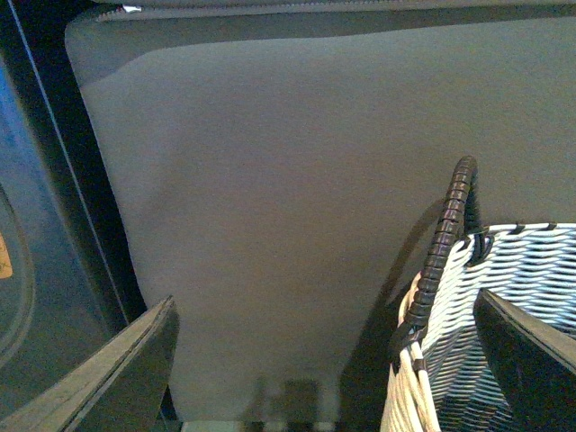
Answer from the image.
> Is the gripper currently to the right of the wicker basket seen at x=513, y=269, so that it must move left? True or false?
False
> Could you estimate how far the wicker basket seen at x=513, y=269 is from the camera? No need to be exact. Write numbers in words.
Thirty-two centimetres
